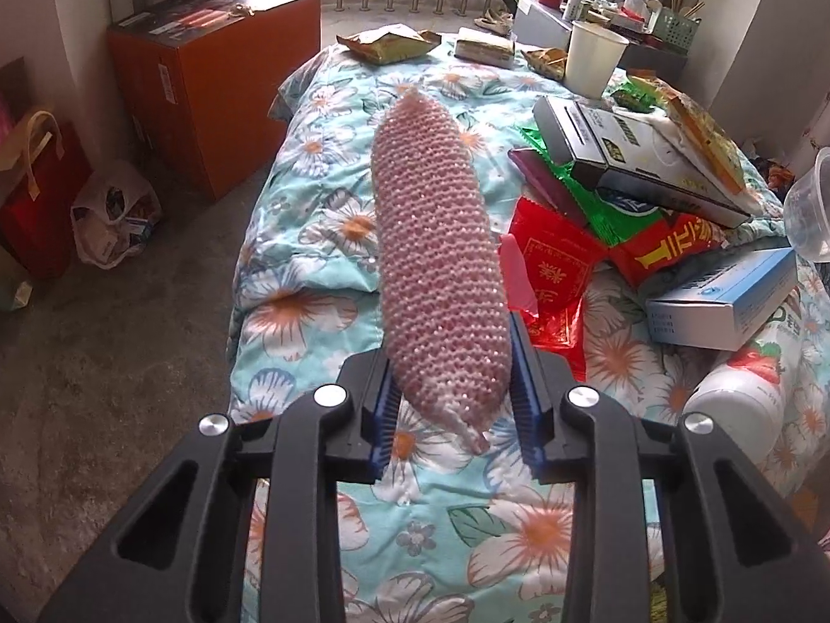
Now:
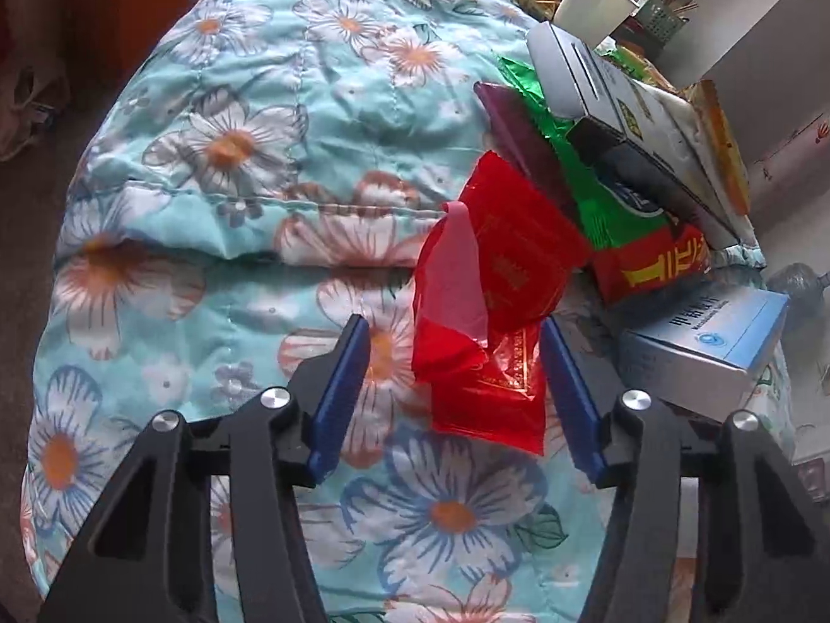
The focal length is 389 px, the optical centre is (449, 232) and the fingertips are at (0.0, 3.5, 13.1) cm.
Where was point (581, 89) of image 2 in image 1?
[571, 141]
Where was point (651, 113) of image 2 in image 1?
[637, 138]
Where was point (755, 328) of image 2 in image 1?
[749, 277]
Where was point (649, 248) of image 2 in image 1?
[651, 237]
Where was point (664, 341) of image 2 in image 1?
[673, 300]
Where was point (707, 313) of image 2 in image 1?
[716, 275]
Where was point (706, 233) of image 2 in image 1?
[714, 216]
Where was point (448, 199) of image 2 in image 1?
[502, 234]
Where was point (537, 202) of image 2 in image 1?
[561, 224]
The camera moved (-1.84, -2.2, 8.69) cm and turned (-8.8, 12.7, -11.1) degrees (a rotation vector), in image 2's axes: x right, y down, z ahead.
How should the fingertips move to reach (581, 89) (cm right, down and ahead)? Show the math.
In image 1: (571, 141)
Lens distortion: large, but it mostly cancels out here
With the camera's turn undone = (571, 141) rotated by (8.8, -12.7, 11.1) degrees = (505, 99)
Disparity in x = 505 - 581 = -76 px
Pixels from centre = 505 - 449 = 56 px
Depth = (focal length * move right - pixels from centre * move ahead) / disparity = (389 * (-1.84) - 56 * 8.69) / (-76) = (-715.76 - 486.64) / (-76) = -1202.4 / (-76) = 15.8 cm
Right of the camera ≈ 5.9 cm
Down from the camera ≈ -6.4 cm
From the fingertips = (right, down, depth) - fingertips = (5.9, -6.4, 15.8) - (0.0, 3.5, 13.1) = (5.9, -9.9, 2.7) cm
Between the fingers? no
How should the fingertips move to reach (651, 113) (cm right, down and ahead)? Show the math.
In image 1: (637, 138)
Lens distortion: large, but it mostly cancels out here
With the camera's turn undone = (637, 138) rotated by (8.8, -12.7, 11.1) degrees = (564, 112)
Disparity in x = 564 - 651 = -87 px
Pixels from centre = 564 - 449 = 115 px
Depth = (focal length * move right - pixels from centre * move ahead) / disparity = (389 * (-1.84) - 115 * 8.69) / (-87) = (-715.76 - 999.35) / (-87) = -1715.11 / (-87) = 19.7 cm
Right of the camera ≈ 11.7 cm
Down from the camera ≈ -6.9 cm
From the fingertips = (right, down, depth) - fingertips = (11.7, -6.9, 19.7) - (0.0, 3.5, 13.1) = (11.7, -10.4, 6.6) cm
Between the fingers? no
